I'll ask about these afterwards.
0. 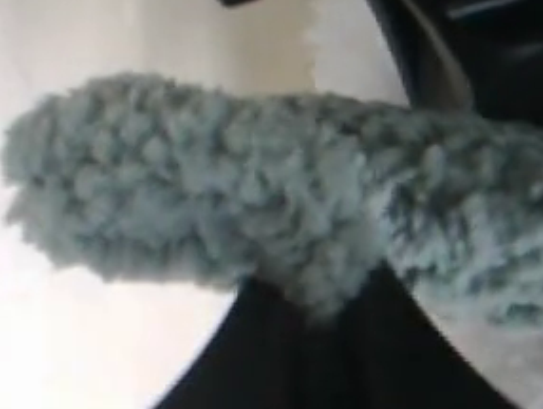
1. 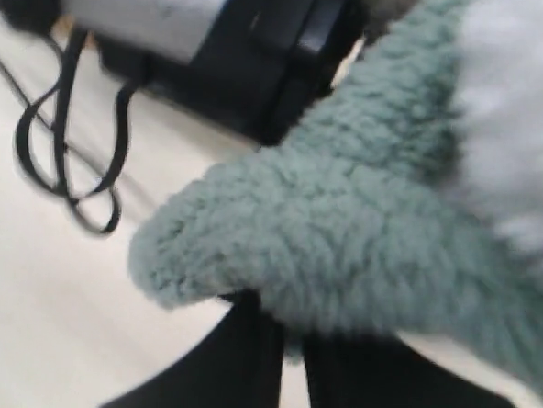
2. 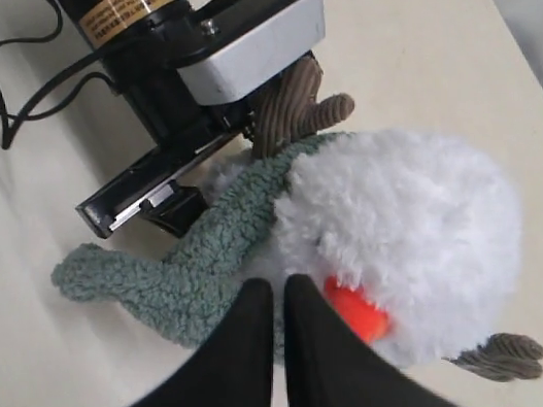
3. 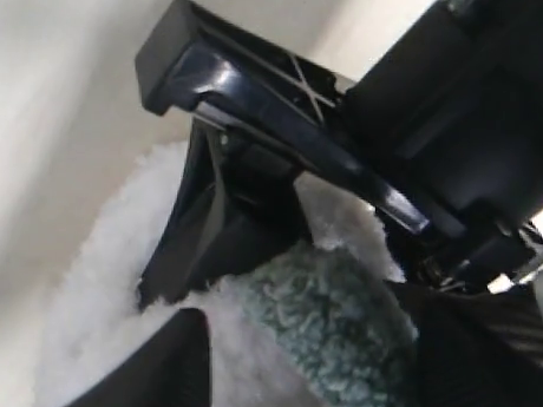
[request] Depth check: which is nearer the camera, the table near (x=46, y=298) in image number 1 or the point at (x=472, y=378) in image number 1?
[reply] point at (x=472, y=378) in image number 1
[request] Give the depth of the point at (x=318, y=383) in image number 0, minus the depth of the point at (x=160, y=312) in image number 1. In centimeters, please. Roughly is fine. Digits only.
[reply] -12
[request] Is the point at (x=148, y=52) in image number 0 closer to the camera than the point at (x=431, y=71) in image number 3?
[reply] no
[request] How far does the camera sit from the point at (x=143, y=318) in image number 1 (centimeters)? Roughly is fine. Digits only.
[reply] 23
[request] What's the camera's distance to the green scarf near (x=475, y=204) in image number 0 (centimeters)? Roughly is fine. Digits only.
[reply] 11
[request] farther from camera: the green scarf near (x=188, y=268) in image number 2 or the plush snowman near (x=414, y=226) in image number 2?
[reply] green scarf
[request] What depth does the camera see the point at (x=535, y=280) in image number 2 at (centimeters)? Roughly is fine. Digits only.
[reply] 48
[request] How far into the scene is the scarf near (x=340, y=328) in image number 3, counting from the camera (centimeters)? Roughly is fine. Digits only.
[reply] 13
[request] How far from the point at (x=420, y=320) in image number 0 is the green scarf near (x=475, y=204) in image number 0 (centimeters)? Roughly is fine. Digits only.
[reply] 2
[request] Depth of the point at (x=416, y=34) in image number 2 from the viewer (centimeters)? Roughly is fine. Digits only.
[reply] 50
